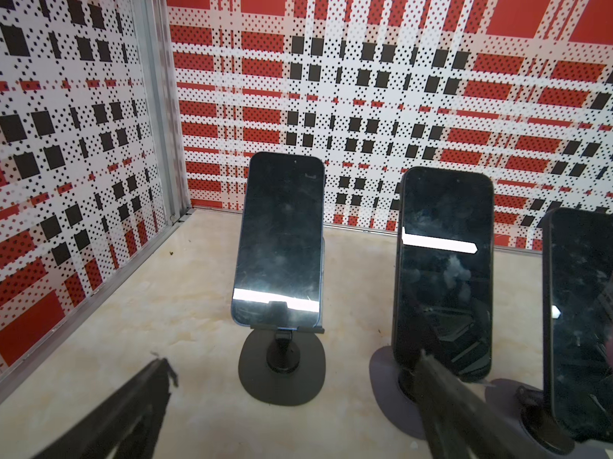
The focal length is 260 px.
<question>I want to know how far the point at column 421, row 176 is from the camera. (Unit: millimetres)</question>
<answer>214mm.</answer>
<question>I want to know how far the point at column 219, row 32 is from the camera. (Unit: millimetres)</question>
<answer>397mm.</answer>
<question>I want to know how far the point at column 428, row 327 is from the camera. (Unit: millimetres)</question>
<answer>198mm.</answer>
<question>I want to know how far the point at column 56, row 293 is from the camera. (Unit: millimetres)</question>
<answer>299mm.</answer>
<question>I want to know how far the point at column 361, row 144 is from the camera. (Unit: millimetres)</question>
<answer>478mm.</answer>
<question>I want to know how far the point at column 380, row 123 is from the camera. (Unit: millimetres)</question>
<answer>459mm.</answer>
